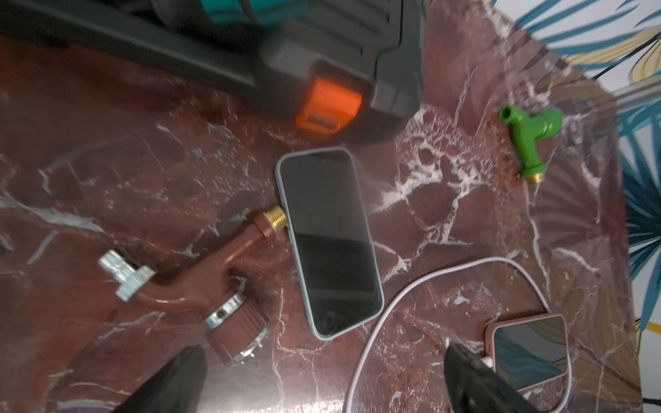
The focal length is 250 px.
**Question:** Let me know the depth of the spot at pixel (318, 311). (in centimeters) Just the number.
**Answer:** 20.9

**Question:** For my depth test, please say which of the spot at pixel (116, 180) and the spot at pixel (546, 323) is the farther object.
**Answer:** spot at pixel (546, 323)

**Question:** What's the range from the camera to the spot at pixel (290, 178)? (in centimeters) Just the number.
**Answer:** 21.1

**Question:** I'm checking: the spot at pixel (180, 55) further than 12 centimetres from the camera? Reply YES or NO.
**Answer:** YES

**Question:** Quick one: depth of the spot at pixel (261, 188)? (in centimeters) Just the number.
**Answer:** 20.9

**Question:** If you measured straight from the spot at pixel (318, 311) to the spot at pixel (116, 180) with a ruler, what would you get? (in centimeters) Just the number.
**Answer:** 17.4

